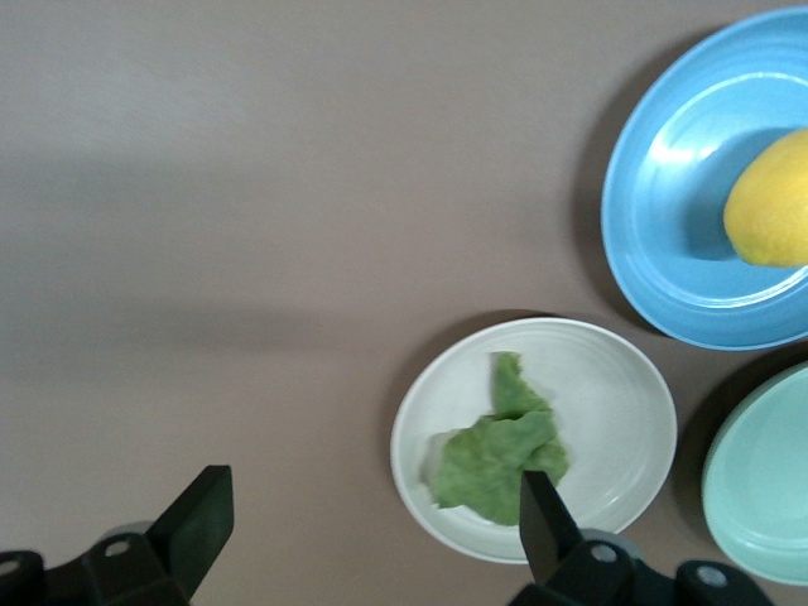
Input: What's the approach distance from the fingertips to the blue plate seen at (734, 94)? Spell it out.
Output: fourteen centimetres
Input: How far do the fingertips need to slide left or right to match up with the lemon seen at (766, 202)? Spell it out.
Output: right: twenty centimetres
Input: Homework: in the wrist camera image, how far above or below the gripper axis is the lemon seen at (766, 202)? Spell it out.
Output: up: eleven centimetres
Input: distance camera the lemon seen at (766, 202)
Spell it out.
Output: twenty-five centimetres
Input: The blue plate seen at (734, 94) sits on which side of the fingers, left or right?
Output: right
